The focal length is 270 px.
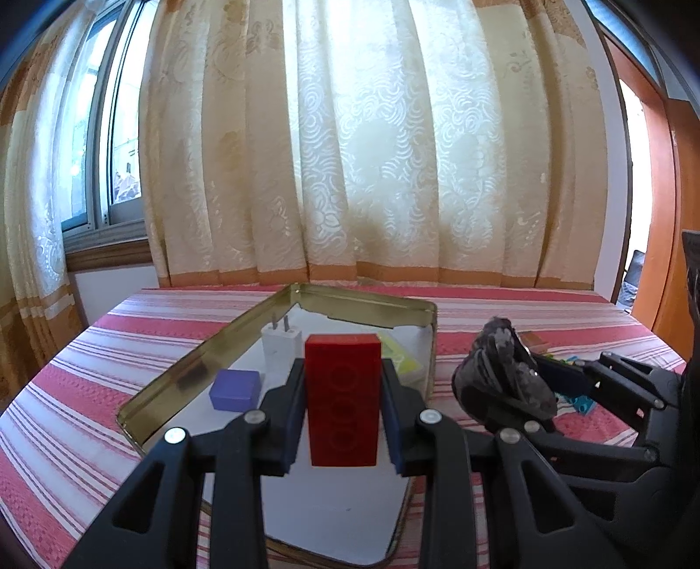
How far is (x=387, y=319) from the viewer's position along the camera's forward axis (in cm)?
33.7

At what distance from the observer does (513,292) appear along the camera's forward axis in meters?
0.473

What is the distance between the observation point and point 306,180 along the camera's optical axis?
39.7 centimetres

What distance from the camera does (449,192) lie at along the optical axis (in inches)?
17.22

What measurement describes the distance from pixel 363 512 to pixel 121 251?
724mm

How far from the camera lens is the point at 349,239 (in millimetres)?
458

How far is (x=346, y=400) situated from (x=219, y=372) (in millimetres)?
163

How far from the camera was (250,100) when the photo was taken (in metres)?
0.335

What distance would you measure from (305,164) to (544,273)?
0.556 m

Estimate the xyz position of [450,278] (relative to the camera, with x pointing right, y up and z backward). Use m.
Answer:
(0.218, 0.042, -0.503)

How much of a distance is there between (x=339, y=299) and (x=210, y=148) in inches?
13.47

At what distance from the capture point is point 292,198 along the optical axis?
0.424 metres

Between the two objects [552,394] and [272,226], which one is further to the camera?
[272,226]

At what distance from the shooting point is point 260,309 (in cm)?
30.0

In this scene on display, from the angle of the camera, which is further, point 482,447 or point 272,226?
point 272,226

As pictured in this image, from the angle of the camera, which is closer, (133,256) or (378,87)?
(378,87)

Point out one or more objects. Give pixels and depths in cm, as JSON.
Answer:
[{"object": "gold tin tray", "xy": [183, 368], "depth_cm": 19.5}, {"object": "green packet", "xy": [400, 350], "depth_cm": 24.6}, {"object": "red brick", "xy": [342, 398], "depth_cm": 10.6}, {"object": "purple cube", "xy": [235, 390], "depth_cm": 20.3}, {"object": "clip", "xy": [503, 372], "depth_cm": 11.1}, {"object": "white plug charger", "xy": [281, 346], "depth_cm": 24.1}]

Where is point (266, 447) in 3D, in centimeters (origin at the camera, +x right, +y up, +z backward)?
(-2.2, -4.4, -6.8)
